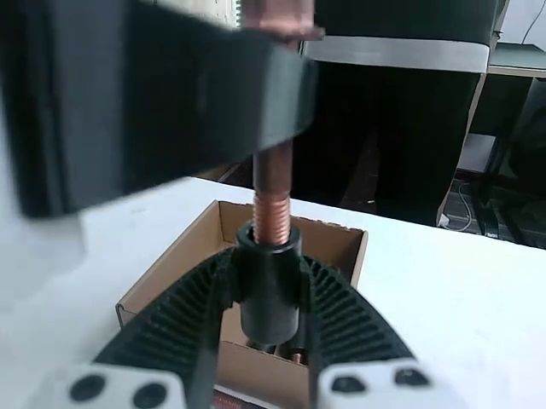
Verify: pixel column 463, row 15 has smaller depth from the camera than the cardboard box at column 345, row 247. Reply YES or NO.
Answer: NO
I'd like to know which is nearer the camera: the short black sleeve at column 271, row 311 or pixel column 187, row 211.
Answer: the short black sleeve at column 271, row 311
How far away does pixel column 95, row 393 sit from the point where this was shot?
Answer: 7.0 cm
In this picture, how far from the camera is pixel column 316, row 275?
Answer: 11.9 cm
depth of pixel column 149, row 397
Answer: 7.1 cm
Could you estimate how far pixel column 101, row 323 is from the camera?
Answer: 31.6 cm
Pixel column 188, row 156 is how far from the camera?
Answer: 6.4 cm
